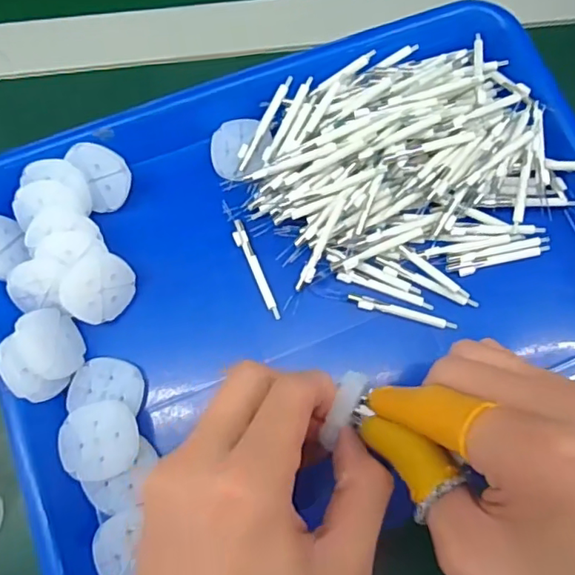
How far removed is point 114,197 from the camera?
1.008 feet

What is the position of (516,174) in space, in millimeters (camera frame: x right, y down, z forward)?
(128, -63, 298)

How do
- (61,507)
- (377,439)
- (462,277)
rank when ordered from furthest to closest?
(462,277) > (61,507) > (377,439)

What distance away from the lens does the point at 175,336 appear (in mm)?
301

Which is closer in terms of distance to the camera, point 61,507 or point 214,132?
point 61,507

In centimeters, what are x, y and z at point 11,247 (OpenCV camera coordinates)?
(-14.0, -2.1, 29.5)

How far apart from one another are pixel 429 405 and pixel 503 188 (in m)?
0.153

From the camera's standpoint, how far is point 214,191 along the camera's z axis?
313 mm

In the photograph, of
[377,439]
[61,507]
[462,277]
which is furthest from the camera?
[462,277]

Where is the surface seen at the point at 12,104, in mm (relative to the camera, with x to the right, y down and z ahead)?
(-173, -116, 361)

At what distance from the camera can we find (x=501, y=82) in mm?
315

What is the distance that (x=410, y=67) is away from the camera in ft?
1.042

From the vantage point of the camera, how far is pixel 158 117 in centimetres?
31.0

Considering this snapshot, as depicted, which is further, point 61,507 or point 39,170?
point 39,170

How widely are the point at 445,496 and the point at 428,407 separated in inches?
1.31

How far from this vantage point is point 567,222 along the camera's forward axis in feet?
0.995

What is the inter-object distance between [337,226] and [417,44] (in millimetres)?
122

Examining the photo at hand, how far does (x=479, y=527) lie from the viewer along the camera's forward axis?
0.191 meters

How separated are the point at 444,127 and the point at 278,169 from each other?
0.304 ft

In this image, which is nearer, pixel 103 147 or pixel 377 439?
pixel 377 439

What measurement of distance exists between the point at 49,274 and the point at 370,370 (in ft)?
0.555

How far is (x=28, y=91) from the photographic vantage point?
1.205 ft

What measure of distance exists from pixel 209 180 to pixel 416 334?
14.4 centimetres
